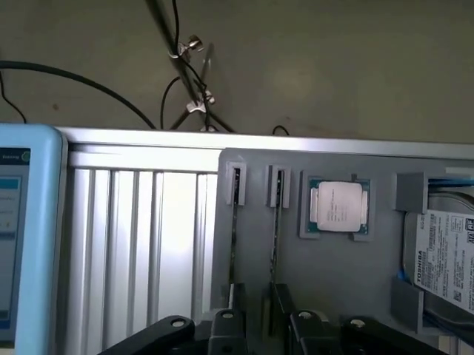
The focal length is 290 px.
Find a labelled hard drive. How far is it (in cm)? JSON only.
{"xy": [444, 259], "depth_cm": 20.5}
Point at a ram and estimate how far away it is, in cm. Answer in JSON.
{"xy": [235, 230], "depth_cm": 25.6}
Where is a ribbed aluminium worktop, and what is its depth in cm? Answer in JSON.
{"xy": [149, 237], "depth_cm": 26.5}
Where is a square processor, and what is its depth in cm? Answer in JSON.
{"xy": [338, 208], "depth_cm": 24.7}
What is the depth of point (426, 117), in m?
1.143
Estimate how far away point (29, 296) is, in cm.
22.1
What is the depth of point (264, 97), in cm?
112.6
